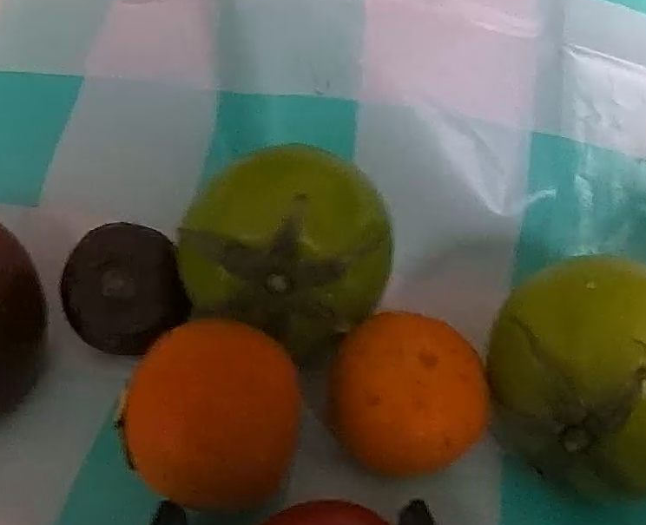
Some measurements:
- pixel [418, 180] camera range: 16.9 centimeters
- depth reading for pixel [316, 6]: 16.1 centimeters
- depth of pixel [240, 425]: 10.2 centimeters
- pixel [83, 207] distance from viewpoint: 17.9 centimeters
